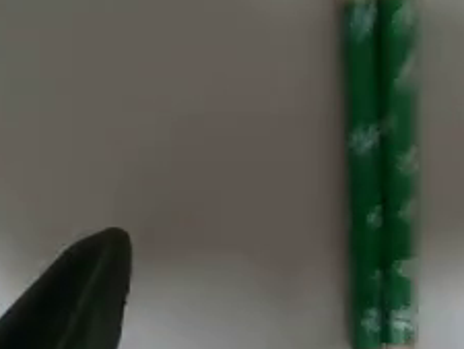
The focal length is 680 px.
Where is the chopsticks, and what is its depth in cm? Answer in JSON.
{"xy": [378, 143], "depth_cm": 15.4}
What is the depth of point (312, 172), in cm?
15.5
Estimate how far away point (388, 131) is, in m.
0.151
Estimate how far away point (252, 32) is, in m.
0.143
